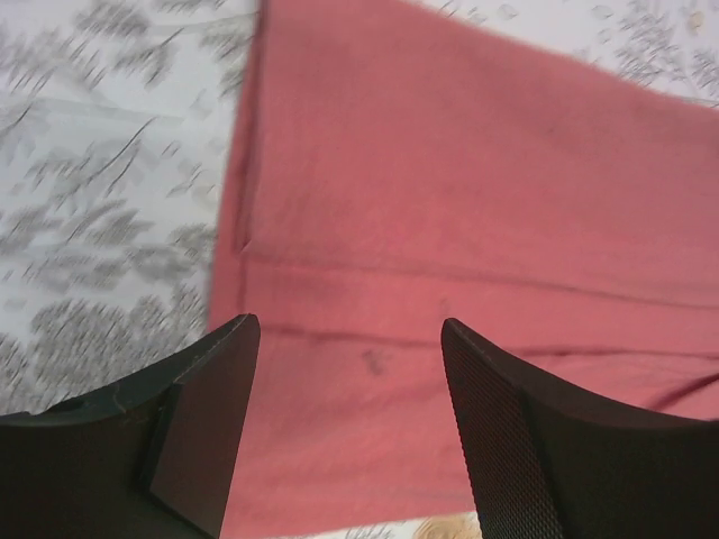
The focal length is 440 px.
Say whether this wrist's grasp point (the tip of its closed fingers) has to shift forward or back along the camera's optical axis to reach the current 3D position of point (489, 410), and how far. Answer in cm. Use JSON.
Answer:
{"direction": "back", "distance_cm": 5.3}

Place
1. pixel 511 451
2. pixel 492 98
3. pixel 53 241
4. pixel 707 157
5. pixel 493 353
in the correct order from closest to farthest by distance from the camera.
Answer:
pixel 511 451
pixel 493 353
pixel 53 241
pixel 492 98
pixel 707 157

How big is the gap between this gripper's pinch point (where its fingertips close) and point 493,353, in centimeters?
5.6

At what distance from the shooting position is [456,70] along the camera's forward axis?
0.205m

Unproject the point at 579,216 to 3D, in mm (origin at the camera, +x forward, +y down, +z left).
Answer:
(244, -32, -127)

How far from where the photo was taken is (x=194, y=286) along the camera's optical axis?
0.194 metres

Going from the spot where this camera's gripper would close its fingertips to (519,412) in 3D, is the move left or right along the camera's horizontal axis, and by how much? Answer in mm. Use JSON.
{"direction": "right", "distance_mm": 32}

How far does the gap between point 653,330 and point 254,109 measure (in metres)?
0.275

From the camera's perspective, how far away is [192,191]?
18.5cm

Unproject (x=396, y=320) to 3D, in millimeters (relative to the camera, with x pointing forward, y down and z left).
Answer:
(226, 24, -23)

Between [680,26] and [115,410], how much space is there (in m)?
0.313

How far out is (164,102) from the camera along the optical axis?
17.4cm

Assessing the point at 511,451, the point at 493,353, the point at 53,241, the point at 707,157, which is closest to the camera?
the point at 511,451

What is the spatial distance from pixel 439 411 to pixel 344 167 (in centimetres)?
14.5

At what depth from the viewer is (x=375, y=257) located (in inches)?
8.46

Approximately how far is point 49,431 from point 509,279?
22.5cm

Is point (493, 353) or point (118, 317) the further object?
point (118, 317)

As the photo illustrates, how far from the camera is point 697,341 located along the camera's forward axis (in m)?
0.296

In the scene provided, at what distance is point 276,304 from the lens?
204 mm

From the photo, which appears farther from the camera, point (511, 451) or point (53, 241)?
point (53, 241)

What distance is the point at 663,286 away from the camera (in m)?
0.273

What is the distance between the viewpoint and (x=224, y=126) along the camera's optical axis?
0.599ft

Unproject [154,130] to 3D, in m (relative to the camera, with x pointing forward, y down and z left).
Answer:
(0.175, -0.057, 0.079)

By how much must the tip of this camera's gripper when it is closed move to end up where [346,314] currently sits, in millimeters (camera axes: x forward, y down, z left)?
(68, 2, 1)

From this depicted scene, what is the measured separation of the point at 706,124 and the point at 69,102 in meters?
0.329

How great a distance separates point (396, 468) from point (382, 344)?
0.259 ft

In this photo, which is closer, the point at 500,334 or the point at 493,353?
the point at 493,353
